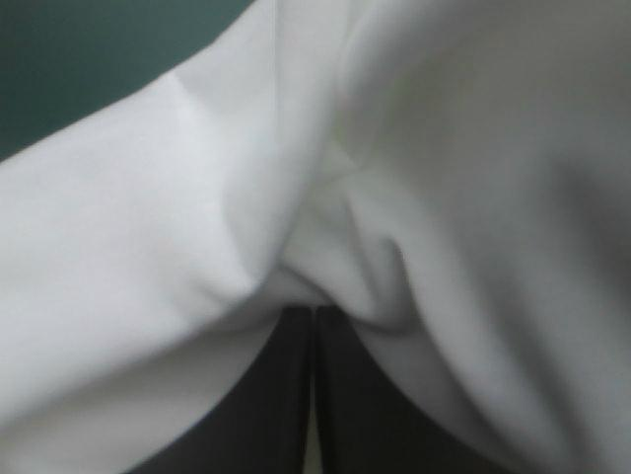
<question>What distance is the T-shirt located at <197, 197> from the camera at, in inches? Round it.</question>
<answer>5 inches</answer>
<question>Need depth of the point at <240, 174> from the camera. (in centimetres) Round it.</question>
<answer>12 centimetres</answer>
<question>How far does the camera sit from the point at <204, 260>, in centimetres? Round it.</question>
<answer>11 centimetres</answer>
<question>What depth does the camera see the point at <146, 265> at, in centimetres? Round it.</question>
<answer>12 centimetres</answer>
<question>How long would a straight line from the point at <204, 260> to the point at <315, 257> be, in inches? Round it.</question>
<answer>1 inch</answer>
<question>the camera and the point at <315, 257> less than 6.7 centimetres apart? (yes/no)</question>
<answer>no</answer>
